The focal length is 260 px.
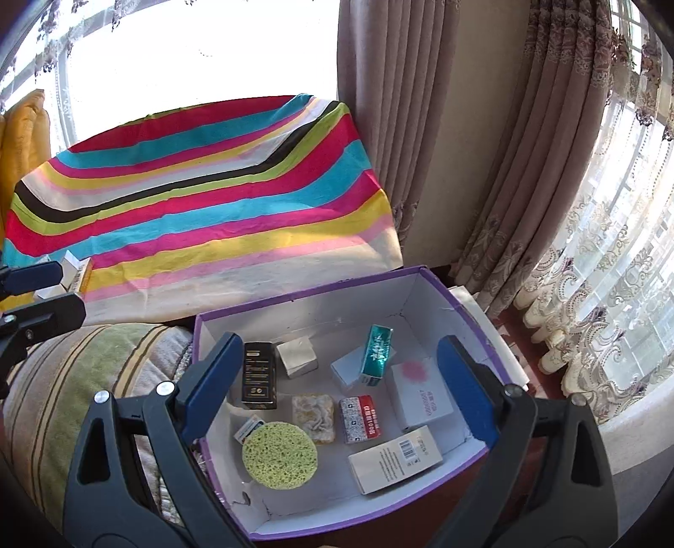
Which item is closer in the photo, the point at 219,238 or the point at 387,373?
the point at 387,373

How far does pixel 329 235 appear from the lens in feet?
1.233

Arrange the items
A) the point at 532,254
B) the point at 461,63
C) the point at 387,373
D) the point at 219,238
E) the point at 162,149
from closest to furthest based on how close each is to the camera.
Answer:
the point at 387,373 → the point at 219,238 → the point at 461,63 → the point at 162,149 → the point at 532,254

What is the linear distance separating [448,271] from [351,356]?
3.156 feet

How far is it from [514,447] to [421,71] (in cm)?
64.4

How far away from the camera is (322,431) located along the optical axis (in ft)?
0.812

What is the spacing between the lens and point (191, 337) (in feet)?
0.817

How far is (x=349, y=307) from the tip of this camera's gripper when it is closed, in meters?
0.216

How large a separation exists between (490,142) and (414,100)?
38.1 centimetres

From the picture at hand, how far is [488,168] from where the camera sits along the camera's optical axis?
2.541 ft

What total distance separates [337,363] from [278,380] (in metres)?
0.086

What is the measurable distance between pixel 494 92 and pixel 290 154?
64.2cm

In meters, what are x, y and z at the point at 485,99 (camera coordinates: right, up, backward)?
(0.428, 0.483, -0.568)

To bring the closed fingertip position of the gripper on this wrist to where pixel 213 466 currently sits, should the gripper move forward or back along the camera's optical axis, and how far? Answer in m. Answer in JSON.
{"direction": "forward", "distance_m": 0.020}

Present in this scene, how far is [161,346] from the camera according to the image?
0.202 m

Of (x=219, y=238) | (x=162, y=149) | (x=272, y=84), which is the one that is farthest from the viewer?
(x=272, y=84)

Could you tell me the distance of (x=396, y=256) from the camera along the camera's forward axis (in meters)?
0.348

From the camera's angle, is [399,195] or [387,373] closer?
[387,373]

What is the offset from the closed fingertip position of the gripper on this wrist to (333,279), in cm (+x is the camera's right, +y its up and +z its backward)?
(-1.0, 1.6, -18.7)

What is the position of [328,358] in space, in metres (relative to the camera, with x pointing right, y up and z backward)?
(-0.018, -0.134, -0.347)

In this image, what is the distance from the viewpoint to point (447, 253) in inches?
41.61

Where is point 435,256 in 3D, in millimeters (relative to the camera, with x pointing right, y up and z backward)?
(399, 26, -1045)

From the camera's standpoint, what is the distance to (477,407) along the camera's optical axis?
0.070 meters

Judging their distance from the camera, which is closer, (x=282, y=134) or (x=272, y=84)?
(x=282, y=134)

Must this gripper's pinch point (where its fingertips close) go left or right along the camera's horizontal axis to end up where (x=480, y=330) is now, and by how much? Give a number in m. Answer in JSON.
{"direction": "right", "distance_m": 0.163}

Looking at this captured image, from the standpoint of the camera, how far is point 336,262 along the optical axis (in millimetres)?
337

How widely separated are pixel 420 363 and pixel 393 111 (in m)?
0.492
